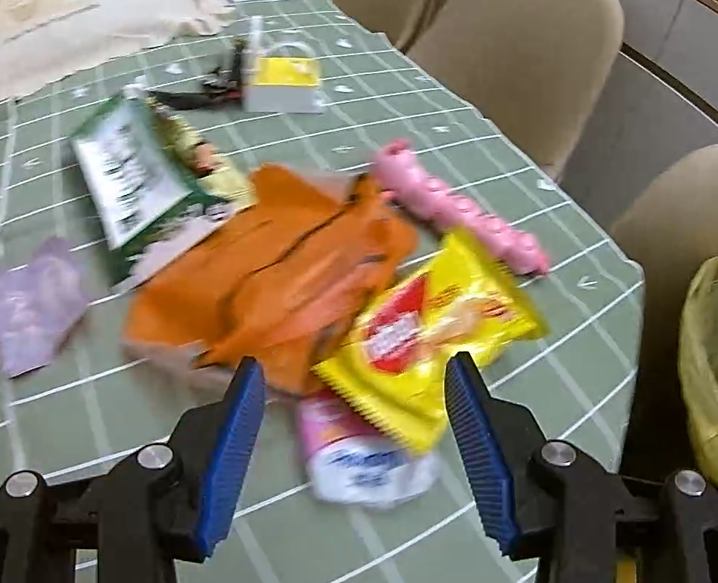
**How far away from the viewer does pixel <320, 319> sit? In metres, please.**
~0.21 m

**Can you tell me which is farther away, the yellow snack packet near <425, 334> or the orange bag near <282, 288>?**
the yellow snack packet

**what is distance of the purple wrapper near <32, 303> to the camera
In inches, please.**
~9 in

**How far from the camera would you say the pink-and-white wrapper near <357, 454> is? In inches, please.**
~8 in

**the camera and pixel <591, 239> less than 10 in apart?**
no

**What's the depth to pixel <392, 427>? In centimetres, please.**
~20 cm

